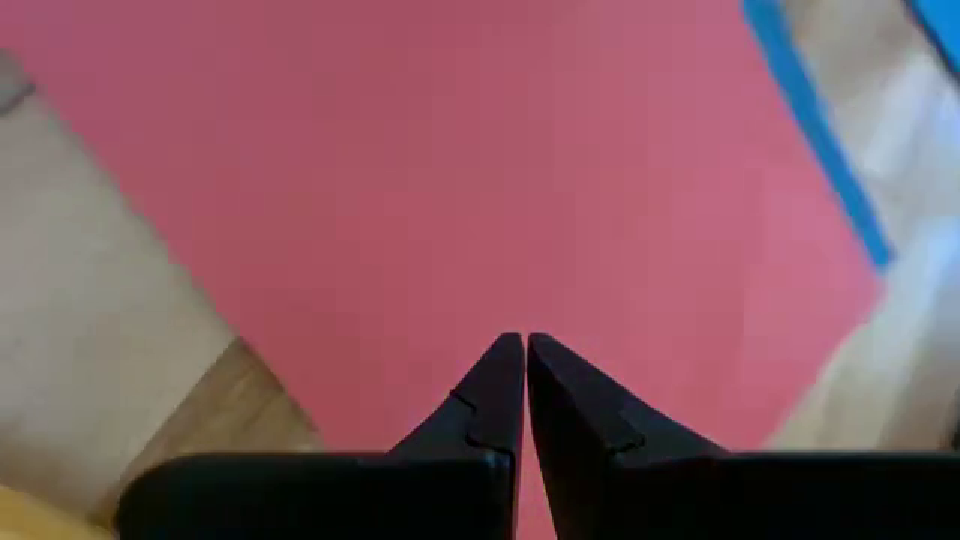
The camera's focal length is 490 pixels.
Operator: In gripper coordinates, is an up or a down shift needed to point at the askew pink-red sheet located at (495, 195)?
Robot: Up
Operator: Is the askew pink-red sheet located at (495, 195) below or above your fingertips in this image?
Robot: Above
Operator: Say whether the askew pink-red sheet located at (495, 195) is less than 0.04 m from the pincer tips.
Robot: No
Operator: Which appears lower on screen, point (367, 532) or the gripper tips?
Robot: Point (367, 532)
